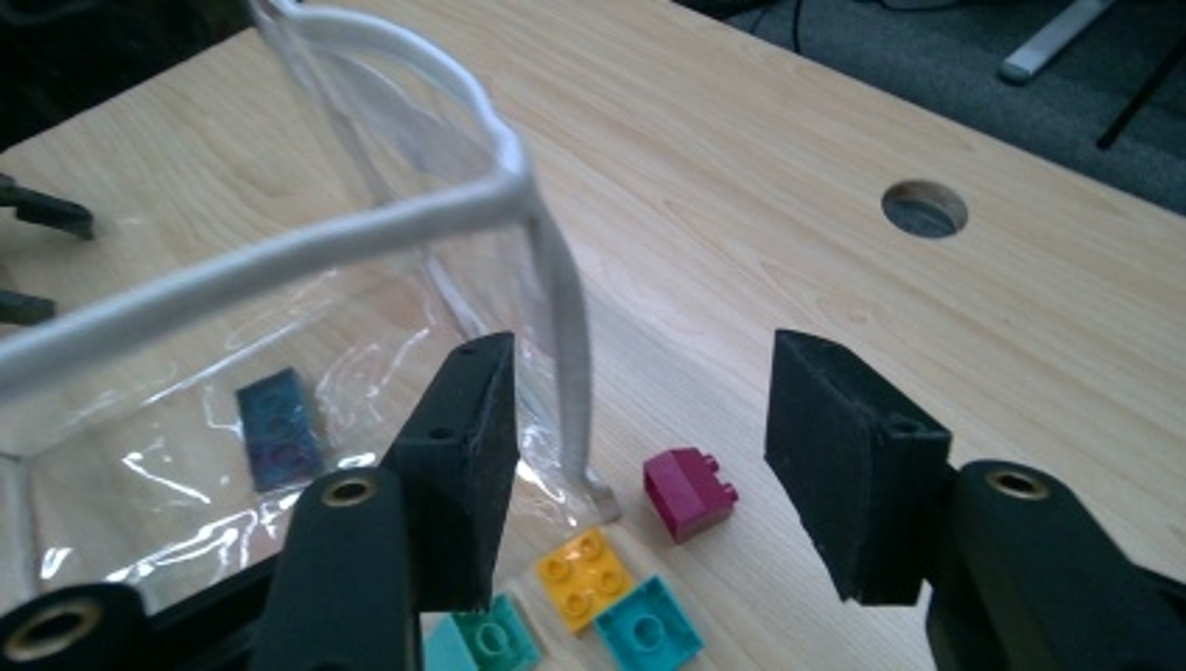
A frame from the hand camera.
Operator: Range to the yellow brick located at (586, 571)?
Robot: 25.0 centimetres.
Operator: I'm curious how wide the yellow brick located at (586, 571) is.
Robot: 3.3 centimetres.
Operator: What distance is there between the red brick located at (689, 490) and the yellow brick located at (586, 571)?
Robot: 5.4 centimetres.
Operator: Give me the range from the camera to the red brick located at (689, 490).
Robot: 25.4 centimetres.
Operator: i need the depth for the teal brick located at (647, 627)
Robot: 23.8 centimetres.
